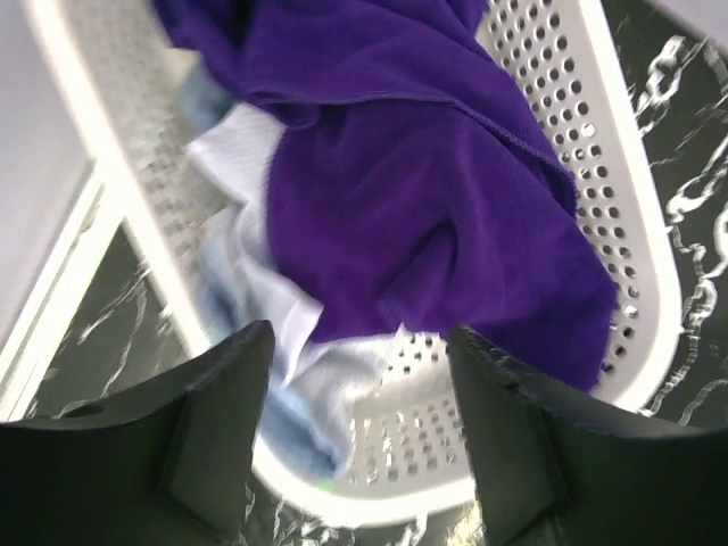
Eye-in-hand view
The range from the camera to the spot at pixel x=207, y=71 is 0.237 m.
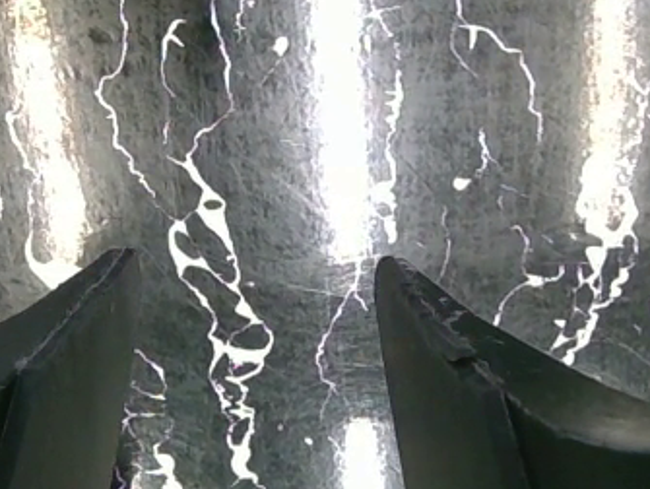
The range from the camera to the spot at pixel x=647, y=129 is 0.304 m.
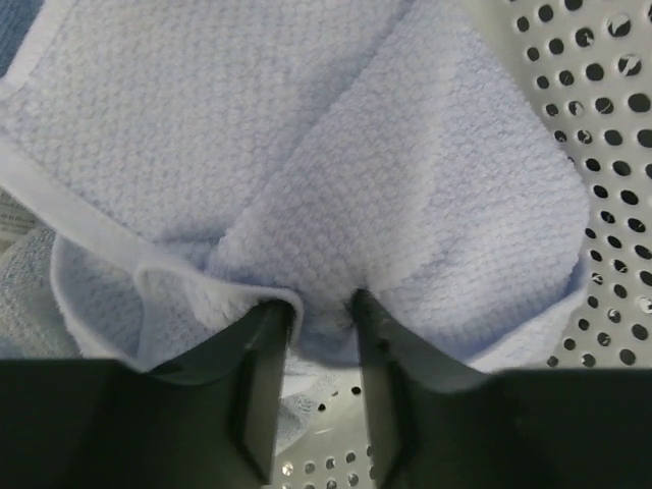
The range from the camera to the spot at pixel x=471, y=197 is 0.147 m.
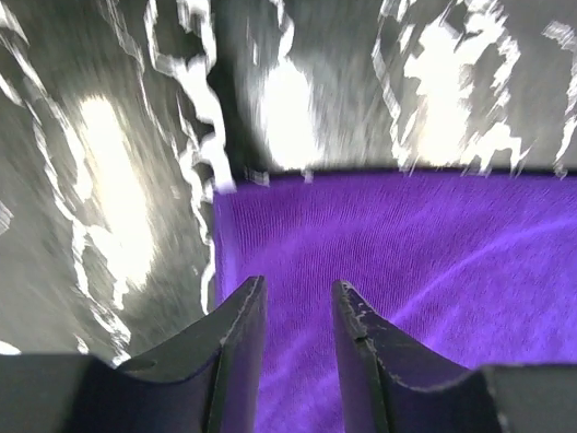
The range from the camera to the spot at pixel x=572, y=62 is 0.191 m.
